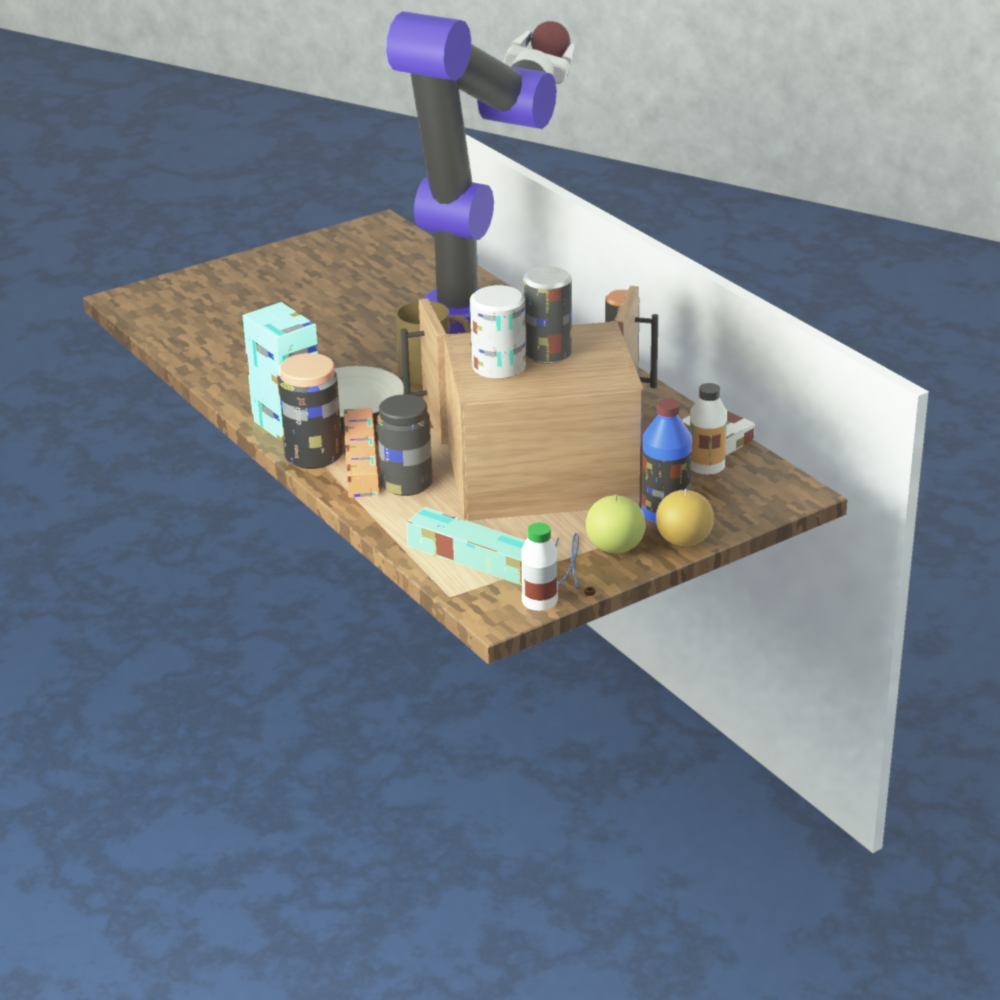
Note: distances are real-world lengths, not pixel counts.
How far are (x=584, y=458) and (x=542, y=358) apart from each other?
5.96 inches

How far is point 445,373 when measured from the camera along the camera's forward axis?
3.00 metres

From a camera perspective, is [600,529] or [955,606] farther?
[955,606]

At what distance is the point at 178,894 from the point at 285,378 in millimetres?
890

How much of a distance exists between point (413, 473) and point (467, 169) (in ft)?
1.90

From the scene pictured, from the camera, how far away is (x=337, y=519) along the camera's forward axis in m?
2.90

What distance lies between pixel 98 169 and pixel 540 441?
3.28 m

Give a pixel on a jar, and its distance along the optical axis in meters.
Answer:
(405,445), 2.893 meters

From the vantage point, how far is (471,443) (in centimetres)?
282.0

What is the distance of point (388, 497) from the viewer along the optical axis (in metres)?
2.94

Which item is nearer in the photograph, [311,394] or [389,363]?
[311,394]

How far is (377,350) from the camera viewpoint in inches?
130.73

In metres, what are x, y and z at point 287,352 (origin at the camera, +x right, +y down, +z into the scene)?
(-0.307, -0.213, 3.002)

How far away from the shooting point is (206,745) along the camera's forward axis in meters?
3.60

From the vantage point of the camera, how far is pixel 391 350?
332.0cm

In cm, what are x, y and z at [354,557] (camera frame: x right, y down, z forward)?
(-28.7, 11.3, 409.4)

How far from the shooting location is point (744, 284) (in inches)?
200.22

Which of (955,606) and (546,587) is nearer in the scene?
(546,587)
